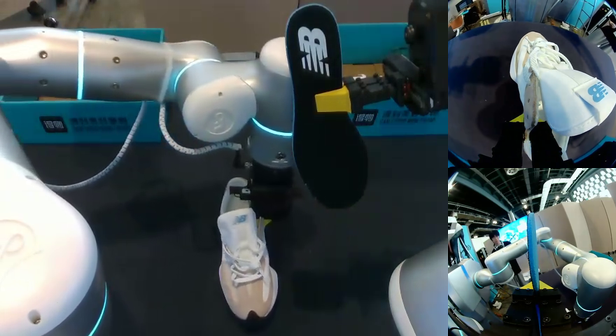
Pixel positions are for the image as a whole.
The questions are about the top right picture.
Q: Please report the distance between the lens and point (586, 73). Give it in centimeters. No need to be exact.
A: It's about 23 cm away.
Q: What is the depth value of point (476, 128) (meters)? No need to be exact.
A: Close to 0.14 m.
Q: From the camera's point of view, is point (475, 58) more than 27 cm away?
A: No.
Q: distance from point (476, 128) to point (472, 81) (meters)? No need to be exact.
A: I get 0.14 m.
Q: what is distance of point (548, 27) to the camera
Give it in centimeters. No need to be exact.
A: The depth is 24 cm.
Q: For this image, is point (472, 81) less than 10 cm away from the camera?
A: No.
